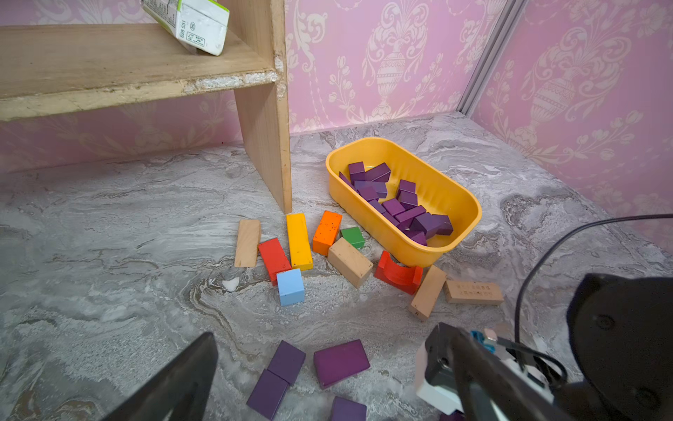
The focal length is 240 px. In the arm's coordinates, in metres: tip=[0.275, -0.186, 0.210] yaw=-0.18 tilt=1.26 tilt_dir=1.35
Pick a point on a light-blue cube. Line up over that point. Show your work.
Light-blue cube: at (291, 282)
Going straight down, the gripper lands at: (309, 413)
Offset right in the picture ≈ -0.033 m
Offset up in the picture ≈ 0.114 m
Picture right, in the arm's axes = (cos(yaw), sin(yaw)) = (cos(-0.18), sin(-0.18)) = (0.984, -0.179)
Picture up, in the arm's axes = (-sin(yaw), cos(yaw)) = (0.179, 0.984)
Move = offset right · picture right + offset up · picture up = -0.033 · (0.984, -0.179) + 0.114 · (0.179, 0.984) = (-0.012, 0.118) m
Target = tip + move = (0.275, -0.186) + (-0.012, 0.118) = (0.263, -0.068) m
Distance to move = √((-0.012)² + 0.118²) = 0.119 m
Lined up to begin with (within 0.02 m)? 0.119 ≥ 0.02, so no
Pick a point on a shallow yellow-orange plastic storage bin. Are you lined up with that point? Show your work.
Shallow yellow-orange plastic storage bin: at (445, 198)
Going straight down, the gripper lands at: (309, 413)
Offset right in the picture ≈ 0.217 m
Offset up in the picture ≈ 0.275 m
Picture right, in the arm's axes = (cos(yaw), sin(yaw)) = (cos(-0.18), sin(-0.18)) = (0.984, -0.179)
Picture up, in the arm's axes = (-sin(yaw), cos(yaw)) = (0.179, 0.984)
Move = offset right · picture right + offset up · picture up = 0.217 · (0.984, -0.179) + 0.275 · (0.179, 0.984) = (0.263, 0.232) m
Target = tip + move = (0.275, -0.186) + (0.263, 0.232) = (0.538, 0.046) m
Distance to move = √(0.263² + 0.232²) = 0.351 m
Lined up (within 0.02 m)? 0.351 ≥ 0.02, so no
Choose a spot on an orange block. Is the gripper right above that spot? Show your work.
Orange block: at (330, 222)
Going straight down, the gripper lands at: (309, 413)
Offset right in the picture ≈ 0.015 m
Offset up in the picture ≈ 0.208 m
Picture right, in the arm's axes = (cos(yaw), sin(yaw)) = (cos(-0.18), sin(-0.18)) = (0.984, -0.179)
Picture up, in the arm's axes = (-sin(yaw), cos(yaw)) = (0.179, 0.984)
Move = offset right · picture right + offset up · picture up = 0.015 · (0.984, -0.179) + 0.208 · (0.179, 0.984) = (0.052, 0.202) m
Target = tip + move = (0.275, -0.186) + (0.052, 0.202) = (0.327, 0.016) m
Distance to move = √(0.052² + 0.202²) = 0.209 m
Lined up (within 0.02 m)? 0.209 ≥ 0.02, so no
